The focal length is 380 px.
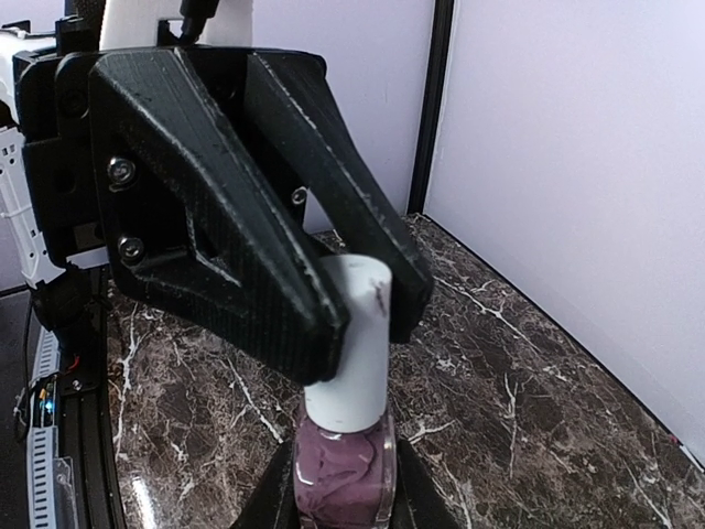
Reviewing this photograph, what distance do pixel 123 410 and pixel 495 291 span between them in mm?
639

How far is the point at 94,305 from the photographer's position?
0.55m

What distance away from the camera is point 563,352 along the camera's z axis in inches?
21.36

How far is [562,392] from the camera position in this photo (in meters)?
0.48

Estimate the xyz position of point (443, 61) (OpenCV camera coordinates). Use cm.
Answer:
(22.4, -45.0, 73.0)

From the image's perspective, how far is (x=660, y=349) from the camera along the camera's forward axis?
43.6 centimetres

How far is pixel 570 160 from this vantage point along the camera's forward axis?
53.7 cm

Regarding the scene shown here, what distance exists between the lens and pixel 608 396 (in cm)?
46.5

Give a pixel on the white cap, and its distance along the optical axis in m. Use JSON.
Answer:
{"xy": [347, 376], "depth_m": 0.064}

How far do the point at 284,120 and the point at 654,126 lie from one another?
0.57m

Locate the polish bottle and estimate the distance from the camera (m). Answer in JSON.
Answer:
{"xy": [343, 474], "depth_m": 0.065}

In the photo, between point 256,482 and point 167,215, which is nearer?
point 167,215

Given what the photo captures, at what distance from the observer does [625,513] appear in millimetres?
310

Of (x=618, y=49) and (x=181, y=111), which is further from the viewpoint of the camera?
(x=618, y=49)

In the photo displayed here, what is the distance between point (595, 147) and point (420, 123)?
1.416 ft

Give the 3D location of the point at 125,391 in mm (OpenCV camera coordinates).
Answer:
(-293, 171, 433)

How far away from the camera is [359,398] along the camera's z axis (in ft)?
0.22

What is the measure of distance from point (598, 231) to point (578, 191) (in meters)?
0.08

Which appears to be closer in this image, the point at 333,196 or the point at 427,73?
the point at 333,196
